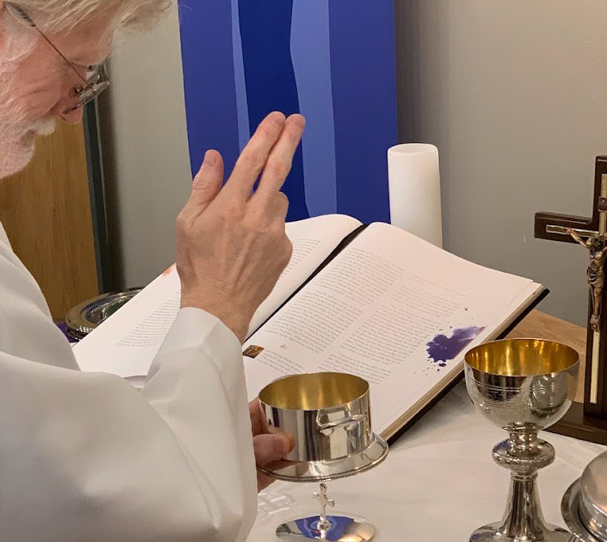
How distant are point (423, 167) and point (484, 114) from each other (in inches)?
37.1

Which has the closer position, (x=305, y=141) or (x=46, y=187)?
(x=305, y=141)

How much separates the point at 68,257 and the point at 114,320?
173 centimetres

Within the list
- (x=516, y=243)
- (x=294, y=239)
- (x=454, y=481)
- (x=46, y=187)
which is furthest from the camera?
(x=46, y=187)

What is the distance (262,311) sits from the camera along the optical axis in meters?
1.21

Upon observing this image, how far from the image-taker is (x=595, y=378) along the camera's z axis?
39.7 inches

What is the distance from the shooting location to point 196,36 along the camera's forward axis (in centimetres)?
240

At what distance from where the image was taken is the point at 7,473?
0.67 meters

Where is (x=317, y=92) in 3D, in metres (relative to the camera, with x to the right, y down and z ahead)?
(0.03, -0.41, 2.17)

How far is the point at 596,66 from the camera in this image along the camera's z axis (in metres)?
1.84

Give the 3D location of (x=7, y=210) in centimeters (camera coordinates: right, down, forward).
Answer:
(-88, -18, 281)

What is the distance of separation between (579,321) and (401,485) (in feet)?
3.65

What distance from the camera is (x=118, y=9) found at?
0.82 m

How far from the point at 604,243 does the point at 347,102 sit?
1.22 metres

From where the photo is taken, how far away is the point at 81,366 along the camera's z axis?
1192mm

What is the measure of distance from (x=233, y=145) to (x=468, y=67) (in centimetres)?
63

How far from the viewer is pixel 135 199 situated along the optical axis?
10.3ft

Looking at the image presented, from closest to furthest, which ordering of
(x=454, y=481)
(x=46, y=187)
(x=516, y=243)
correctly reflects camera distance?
(x=454, y=481), (x=516, y=243), (x=46, y=187)

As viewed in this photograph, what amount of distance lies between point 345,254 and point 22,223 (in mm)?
1867

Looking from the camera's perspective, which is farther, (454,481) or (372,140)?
(372,140)

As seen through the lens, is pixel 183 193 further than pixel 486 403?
Yes

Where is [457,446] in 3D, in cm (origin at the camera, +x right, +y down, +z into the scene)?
(16, 19, 101)

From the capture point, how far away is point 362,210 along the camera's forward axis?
2164 millimetres
